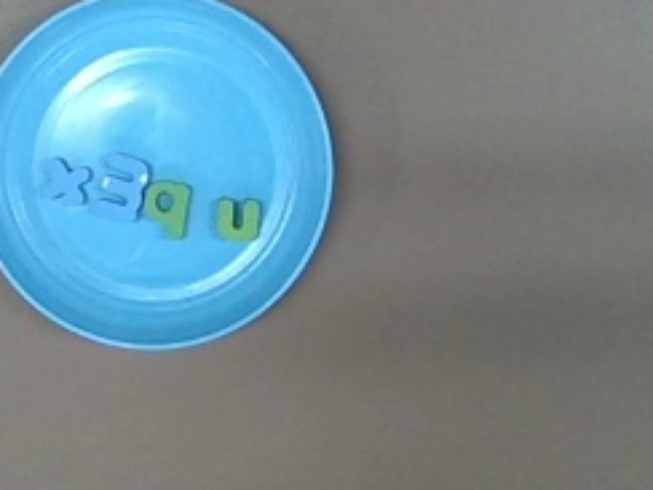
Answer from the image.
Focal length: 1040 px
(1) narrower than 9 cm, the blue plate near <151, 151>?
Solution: no
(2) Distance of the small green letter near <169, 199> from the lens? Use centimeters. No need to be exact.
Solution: Around 59 cm.
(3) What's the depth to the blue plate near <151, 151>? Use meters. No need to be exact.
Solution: It's about 0.59 m away.
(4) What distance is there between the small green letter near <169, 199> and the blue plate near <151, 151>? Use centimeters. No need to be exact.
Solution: Estimated: 3 cm.
